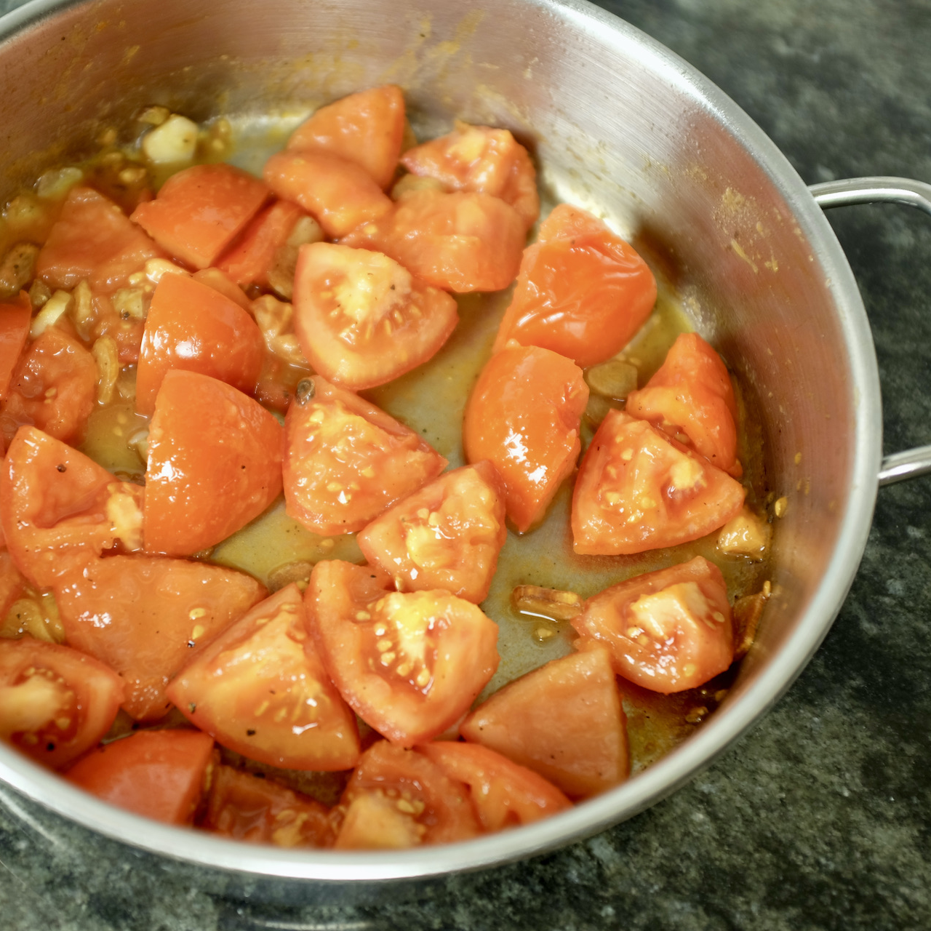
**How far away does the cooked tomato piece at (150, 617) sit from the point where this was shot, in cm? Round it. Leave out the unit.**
34

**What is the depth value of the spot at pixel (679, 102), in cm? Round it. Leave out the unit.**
36

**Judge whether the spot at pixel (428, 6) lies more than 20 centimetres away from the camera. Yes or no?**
yes

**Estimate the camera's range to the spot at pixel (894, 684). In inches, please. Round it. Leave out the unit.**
13

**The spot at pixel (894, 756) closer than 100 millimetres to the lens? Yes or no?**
no

